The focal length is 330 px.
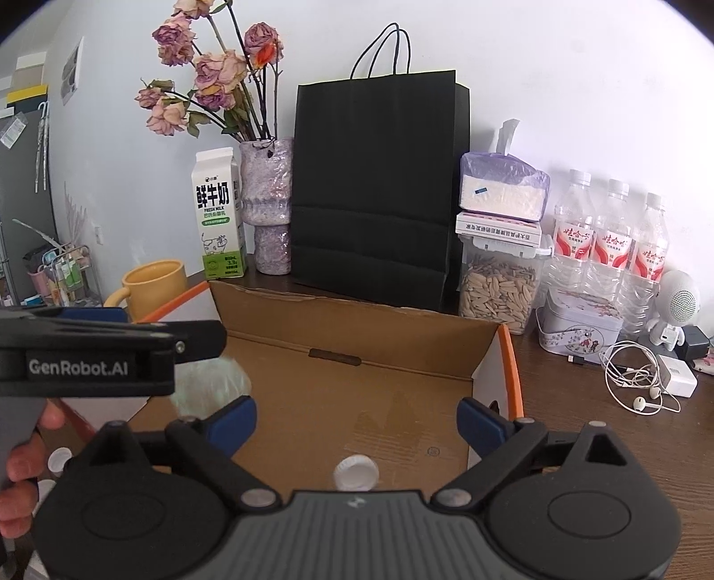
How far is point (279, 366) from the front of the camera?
0.337 m

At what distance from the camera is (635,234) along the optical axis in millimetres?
326

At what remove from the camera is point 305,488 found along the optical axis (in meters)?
0.214

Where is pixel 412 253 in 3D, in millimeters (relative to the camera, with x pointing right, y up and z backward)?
(72, 91, -426)

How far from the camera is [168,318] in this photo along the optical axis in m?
0.303

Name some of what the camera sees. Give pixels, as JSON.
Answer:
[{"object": "white bottle cap", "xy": [356, 473]}, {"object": "bag", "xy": [210, 383]}]

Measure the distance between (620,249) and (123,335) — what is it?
20.02 inches

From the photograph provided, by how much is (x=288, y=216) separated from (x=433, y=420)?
39.5cm

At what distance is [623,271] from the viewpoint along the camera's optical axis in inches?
13.68

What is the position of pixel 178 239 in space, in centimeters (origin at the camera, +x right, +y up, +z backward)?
(-53.4, 24.5, -86.5)

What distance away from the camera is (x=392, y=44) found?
388 mm

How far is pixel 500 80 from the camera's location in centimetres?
35.4

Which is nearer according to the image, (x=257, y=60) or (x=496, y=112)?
(x=257, y=60)

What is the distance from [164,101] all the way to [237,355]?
443mm

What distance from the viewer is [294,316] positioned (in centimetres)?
34.2

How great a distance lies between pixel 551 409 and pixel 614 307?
19.2 centimetres

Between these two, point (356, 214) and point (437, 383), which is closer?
point (437, 383)
